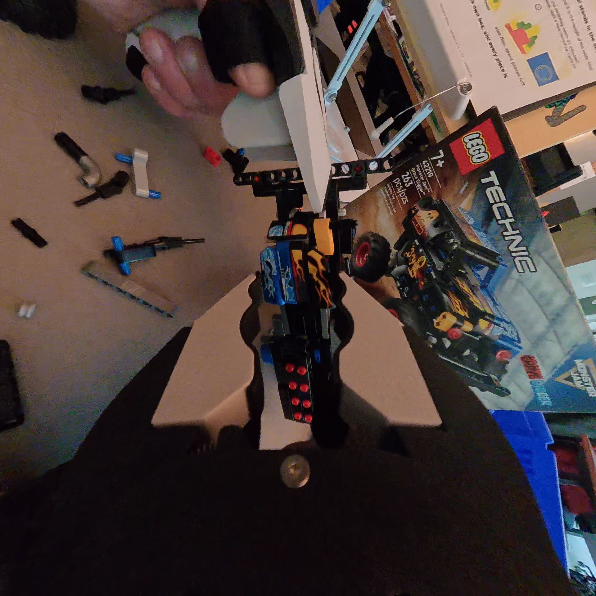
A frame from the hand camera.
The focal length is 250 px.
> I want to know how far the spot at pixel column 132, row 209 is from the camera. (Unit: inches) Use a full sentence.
In camera coordinates, the spot at pixel column 132, row 209 has a depth of 6.9 in.
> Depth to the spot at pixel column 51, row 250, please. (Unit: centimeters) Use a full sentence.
The distance between the lens and the spot at pixel column 51, row 250 is 14.0 cm.
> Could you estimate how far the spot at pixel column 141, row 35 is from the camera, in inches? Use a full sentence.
Looking through the camera, the spot at pixel column 141, row 35 is about 5.5 in away.
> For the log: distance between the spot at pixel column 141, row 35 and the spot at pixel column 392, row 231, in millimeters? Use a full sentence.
A straight line from the spot at pixel column 141, row 35 to the spot at pixel column 392, row 231 would be 238 mm long.
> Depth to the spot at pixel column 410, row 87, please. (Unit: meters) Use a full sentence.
The camera sees the spot at pixel column 410, row 87 at a depth of 1.447 m.
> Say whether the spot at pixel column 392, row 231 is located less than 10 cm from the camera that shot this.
no
